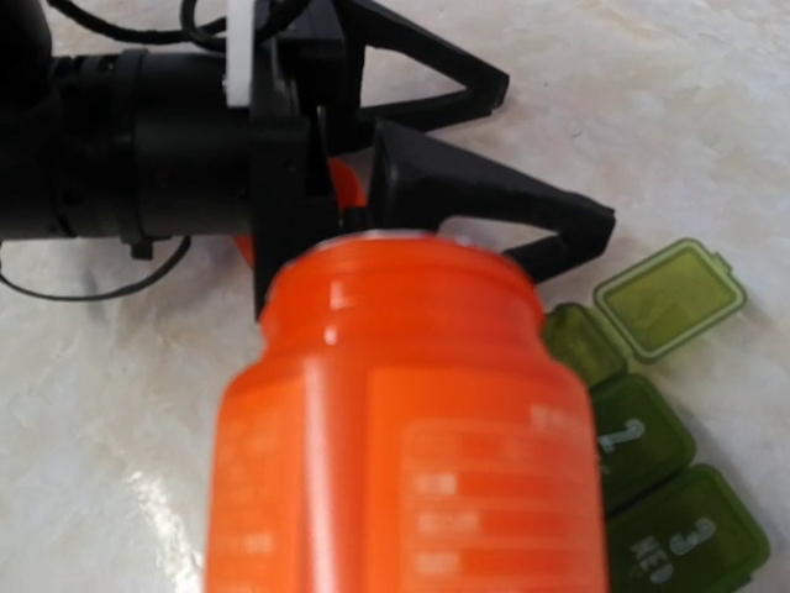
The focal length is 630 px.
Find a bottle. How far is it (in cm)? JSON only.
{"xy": [407, 437], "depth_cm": 6.0}
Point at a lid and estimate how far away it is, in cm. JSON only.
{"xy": [646, 445], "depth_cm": 14.6}
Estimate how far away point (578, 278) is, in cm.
20.7
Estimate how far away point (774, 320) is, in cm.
18.2
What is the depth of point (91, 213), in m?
0.17
